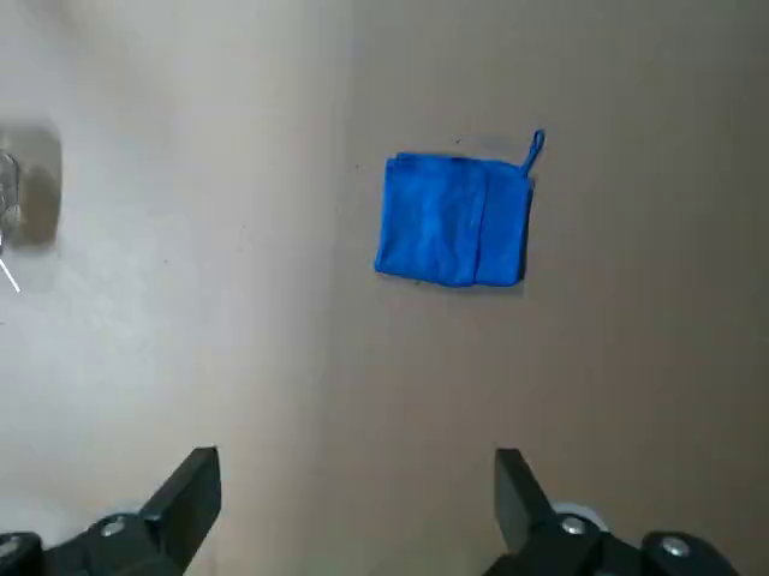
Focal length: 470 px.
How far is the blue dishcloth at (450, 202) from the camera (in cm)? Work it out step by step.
Physical span ≈ 17.2 cm
Opposite edges: (384, 195), (527, 212)
Apparent span = √((527 - 384)² + (212 - 195)²) = 144 px
Distance from the camera = focal length · physical span / apparent span = 470 · 17.2 / 144 = 56.1 cm
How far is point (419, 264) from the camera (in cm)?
56.3
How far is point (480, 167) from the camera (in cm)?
54.7
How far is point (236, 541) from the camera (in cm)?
63.2
